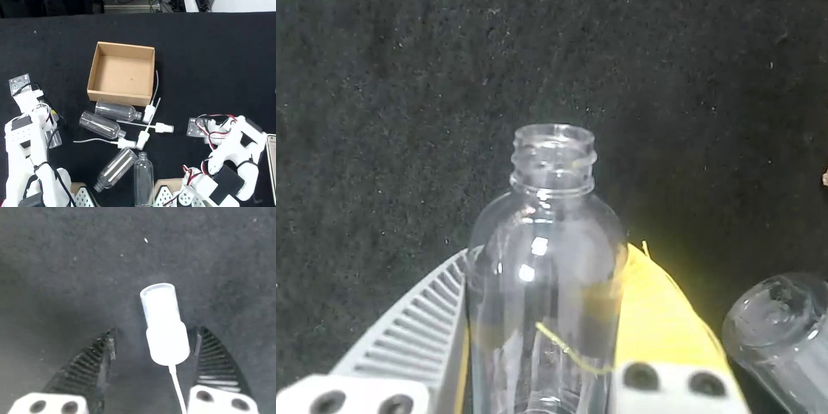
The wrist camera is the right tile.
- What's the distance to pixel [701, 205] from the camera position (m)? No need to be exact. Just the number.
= 0.16
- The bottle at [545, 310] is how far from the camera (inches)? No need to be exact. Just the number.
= 4
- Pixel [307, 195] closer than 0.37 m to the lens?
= yes
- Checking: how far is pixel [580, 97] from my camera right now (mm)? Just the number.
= 158
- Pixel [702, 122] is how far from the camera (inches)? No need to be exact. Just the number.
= 6
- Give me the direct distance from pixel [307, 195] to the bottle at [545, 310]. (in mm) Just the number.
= 117
